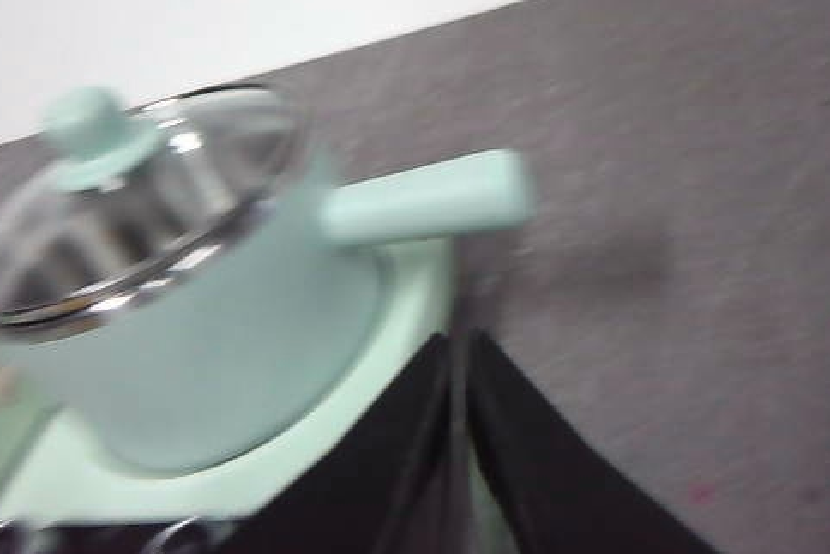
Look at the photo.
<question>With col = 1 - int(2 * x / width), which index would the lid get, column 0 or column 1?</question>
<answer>column 1</answer>
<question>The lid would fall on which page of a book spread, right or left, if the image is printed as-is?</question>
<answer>left</answer>
